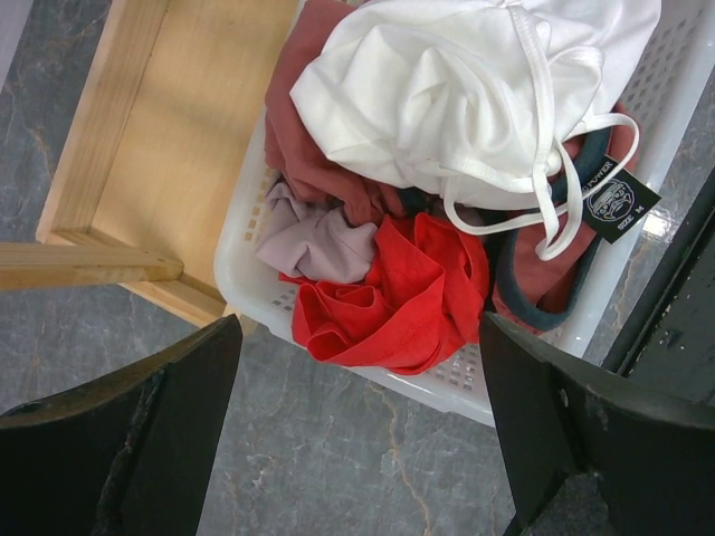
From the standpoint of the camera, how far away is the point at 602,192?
267 mm

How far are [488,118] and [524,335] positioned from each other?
129 millimetres

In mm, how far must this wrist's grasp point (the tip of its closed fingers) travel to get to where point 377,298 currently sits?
130

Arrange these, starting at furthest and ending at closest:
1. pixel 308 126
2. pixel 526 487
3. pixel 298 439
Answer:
pixel 298 439
pixel 308 126
pixel 526 487

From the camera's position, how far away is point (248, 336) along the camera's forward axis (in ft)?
1.456

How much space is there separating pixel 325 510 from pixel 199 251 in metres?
0.289

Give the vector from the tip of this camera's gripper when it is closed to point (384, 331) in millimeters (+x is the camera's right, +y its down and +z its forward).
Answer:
(14, 19, 120)

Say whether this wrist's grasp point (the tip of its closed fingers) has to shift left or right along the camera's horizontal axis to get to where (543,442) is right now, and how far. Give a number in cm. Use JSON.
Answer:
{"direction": "right", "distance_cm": 4.1}

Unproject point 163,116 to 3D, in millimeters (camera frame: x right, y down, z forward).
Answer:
(-208, -159, 452)

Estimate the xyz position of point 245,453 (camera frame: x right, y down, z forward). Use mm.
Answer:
(-122, 190, 448)

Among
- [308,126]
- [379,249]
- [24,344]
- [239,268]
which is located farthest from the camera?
[24,344]

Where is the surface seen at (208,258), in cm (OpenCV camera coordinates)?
(-15.8, -1.1, 44.4)

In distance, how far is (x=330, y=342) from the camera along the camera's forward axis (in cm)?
27.6

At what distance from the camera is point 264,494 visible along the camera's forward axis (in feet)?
1.458

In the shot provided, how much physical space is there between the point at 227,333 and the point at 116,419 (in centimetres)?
5.9

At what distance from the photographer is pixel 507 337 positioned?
0.391 ft

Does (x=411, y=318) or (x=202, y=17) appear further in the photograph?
(x=202, y=17)

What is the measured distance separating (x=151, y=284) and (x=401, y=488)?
30.4 cm

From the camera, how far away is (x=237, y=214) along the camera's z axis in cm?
32.5

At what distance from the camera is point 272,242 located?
0.320m

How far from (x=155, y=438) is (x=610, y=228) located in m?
0.273

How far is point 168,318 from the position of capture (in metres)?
0.464

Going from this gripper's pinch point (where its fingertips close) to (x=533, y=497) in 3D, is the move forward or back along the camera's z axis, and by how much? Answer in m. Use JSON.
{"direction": "back", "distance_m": 0.047}

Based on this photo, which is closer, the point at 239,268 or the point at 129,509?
the point at 129,509

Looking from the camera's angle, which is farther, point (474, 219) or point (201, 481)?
point (474, 219)

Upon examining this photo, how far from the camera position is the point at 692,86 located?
0.260m

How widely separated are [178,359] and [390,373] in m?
0.211
